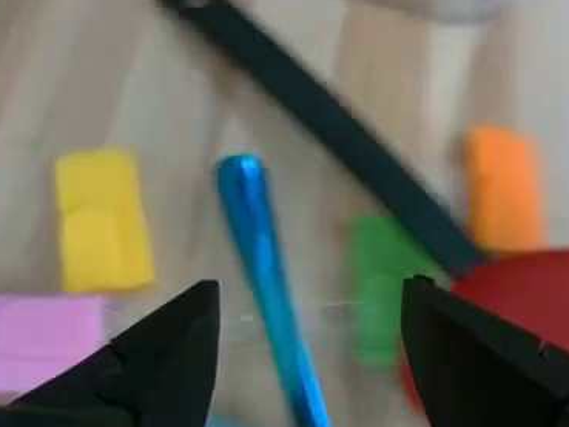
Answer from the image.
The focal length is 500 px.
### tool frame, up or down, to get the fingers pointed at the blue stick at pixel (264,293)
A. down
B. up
A

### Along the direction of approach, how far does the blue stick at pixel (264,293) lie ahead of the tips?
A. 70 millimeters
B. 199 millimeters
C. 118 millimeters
A

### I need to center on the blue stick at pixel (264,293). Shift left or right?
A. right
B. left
B

